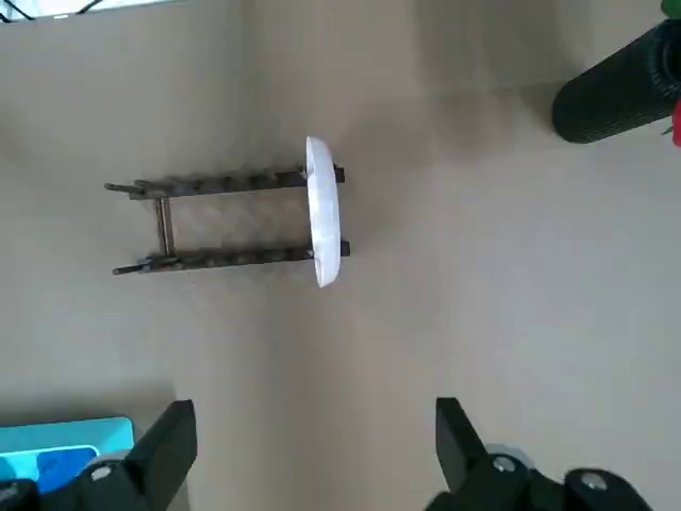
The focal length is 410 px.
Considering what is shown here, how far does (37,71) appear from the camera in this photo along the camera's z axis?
59.4 cm

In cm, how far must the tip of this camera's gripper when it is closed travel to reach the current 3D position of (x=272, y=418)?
52.2

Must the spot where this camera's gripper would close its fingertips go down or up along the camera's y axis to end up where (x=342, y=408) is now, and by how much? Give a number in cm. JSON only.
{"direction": "down", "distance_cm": 17.7}

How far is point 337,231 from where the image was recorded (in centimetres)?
44.5

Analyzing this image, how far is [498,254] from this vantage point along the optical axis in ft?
2.033

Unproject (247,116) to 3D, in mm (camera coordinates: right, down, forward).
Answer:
(-138, -206, 601)

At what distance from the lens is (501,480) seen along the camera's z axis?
0.293 feet

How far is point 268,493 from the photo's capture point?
2.092 feet

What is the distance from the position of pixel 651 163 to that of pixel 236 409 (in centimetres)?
73.0

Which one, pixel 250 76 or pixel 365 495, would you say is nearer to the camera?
pixel 250 76

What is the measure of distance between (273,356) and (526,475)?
56.1cm

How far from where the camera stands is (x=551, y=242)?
61.9cm

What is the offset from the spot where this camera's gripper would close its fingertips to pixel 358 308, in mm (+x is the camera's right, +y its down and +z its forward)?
(33, 22, 466)

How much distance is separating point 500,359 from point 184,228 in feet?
1.697

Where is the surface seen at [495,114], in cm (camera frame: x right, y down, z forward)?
(22.7, -21.1, 60.6)

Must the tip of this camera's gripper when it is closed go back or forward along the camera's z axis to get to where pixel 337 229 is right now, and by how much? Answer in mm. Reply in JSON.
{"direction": "forward", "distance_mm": 289}

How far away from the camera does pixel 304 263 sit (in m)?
0.616

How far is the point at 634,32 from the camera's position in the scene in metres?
0.601

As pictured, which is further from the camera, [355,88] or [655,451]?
[655,451]

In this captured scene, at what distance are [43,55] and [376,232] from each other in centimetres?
54.7

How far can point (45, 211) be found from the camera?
23.88 inches

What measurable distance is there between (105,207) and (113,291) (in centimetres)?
12.6

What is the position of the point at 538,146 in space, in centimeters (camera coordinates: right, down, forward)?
(29.3, -16.5, 61.0)

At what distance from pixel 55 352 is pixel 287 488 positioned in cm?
41.1
